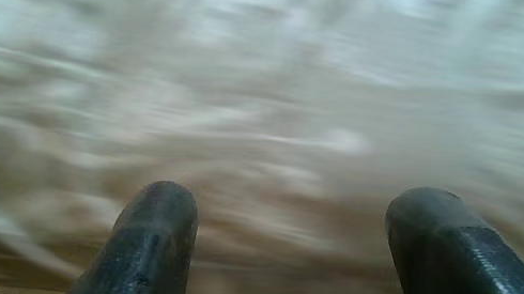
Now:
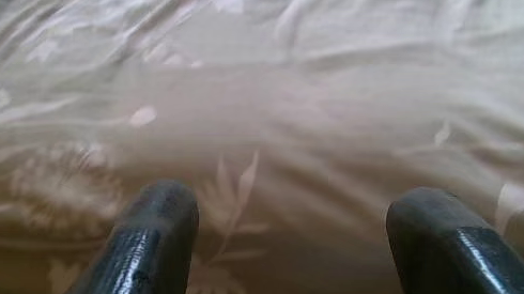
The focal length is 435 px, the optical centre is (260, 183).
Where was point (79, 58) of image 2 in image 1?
[252, 49]
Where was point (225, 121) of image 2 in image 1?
[424, 158]
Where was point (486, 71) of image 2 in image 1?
out of view
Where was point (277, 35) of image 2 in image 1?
[459, 57]
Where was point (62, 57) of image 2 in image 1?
[231, 44]
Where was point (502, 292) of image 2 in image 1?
on the gripper
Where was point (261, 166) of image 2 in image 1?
hidden
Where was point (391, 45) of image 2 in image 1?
out of view
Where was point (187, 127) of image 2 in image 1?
[388, 161]
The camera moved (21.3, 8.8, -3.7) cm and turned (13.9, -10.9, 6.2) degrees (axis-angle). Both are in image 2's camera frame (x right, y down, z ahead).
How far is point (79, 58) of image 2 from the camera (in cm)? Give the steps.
Same point in image 1: (252, 49)
Lens distortion: small
With the camera's turn undone = (252, 49) rotated by (-13.9, 10.9, -6.2) degrees = (326, 155)
Parallax in x = 326 − 79 = 247 px
Pixels from centre = 326 − 260 = 66 px
Depth = (focal length × move right − pixels from centre × move ahead) / parallax = (435 × 21.3 − 66 × (-3.7)) / 247 = (9265.5 − (-244.2)) / 247 = 9509.7 / 247 = 38.5 cm
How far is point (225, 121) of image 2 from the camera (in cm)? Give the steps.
Same point in image 1: (424, 158)
Lens distortion: small
With the camera's turn undone = (424, 158) rotated by (-13.9, 10.9, -6.2) degrees = (532, 243)
Parallax in x = 532 − 225 = 307 px
Pixels from centre = 532 − 260 = 272 px
Depth = (focal length × move right − pixels from centre × move ahead) / parallax = (435 × 21.3 − 272 × (-3.7)) / 307 = (9265.5 − (-1006.4)) / 307 = 10271.9 / 307 = 33.5 cm
